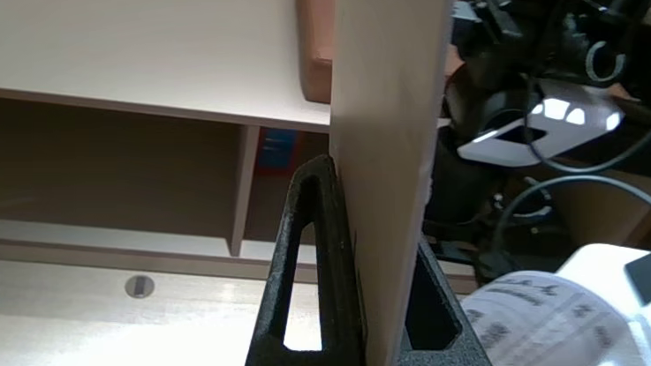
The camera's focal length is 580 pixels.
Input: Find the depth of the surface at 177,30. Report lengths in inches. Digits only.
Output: 42.6
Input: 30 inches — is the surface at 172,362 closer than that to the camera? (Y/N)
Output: N
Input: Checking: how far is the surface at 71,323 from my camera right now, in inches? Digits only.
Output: 40.8
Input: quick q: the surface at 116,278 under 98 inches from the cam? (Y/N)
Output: Y
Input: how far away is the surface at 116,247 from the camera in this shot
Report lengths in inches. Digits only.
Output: 44.1
